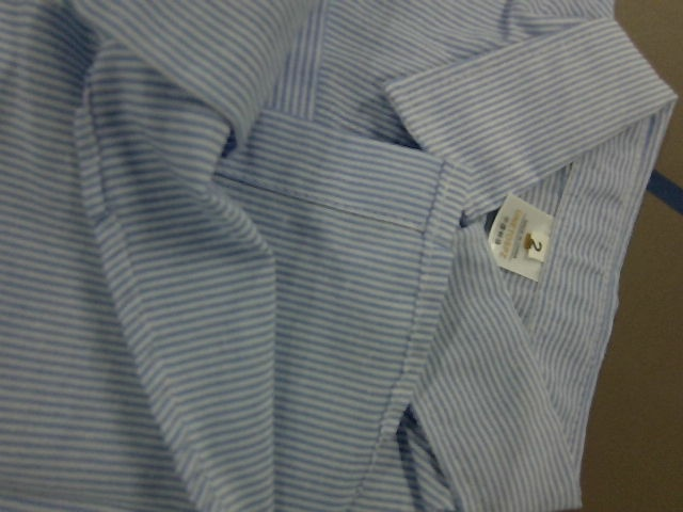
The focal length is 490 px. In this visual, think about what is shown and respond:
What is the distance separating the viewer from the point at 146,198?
0.139 meters

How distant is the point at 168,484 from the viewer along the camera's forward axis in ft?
0.452

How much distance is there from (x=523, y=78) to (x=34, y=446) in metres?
0.193

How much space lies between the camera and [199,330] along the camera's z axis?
0.142 m

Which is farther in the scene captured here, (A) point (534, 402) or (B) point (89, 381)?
(A) point (534, 402)

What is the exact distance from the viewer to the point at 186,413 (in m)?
0.138

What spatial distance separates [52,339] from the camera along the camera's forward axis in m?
0.132

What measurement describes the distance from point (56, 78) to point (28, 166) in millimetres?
26

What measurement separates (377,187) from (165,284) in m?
0.069

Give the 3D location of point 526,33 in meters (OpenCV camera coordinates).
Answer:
(0.068, -0.082, 0.183)

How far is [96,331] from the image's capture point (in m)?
0.136

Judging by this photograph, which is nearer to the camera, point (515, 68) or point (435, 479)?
point (435, 479)

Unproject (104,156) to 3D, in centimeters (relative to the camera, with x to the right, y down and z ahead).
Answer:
(-6.7, -2.8, 13.9)

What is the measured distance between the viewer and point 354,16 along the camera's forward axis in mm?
167

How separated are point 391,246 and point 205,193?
2.24 inches

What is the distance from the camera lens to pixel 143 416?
0.138 metres

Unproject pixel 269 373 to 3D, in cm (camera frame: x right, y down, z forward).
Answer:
(-2.2, 3.5, 14.6)

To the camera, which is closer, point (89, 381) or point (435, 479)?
point (89, 381)

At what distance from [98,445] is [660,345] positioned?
0.674 ft

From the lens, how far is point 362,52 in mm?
167

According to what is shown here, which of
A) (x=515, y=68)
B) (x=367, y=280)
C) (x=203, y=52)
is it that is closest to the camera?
(x=203, y=52)

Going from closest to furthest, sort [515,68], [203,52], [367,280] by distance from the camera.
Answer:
[203,52] → [367,280] → [515,68]

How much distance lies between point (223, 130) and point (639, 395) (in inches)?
7.26
